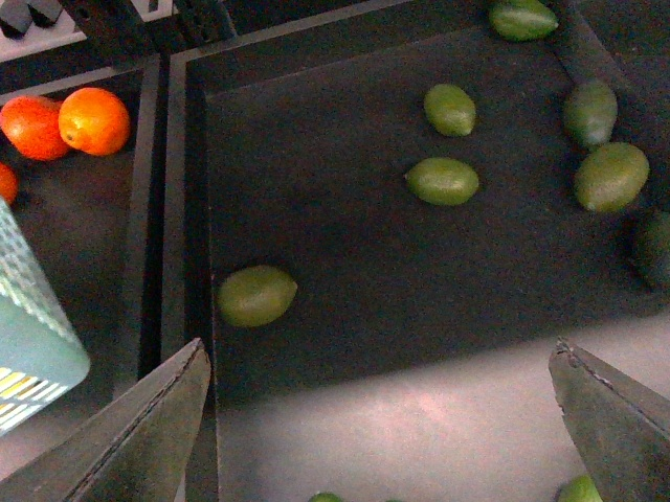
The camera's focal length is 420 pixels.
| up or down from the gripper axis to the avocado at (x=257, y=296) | down |
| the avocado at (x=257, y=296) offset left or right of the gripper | left: 9 cm |
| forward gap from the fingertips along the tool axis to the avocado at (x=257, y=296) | 27 cm |
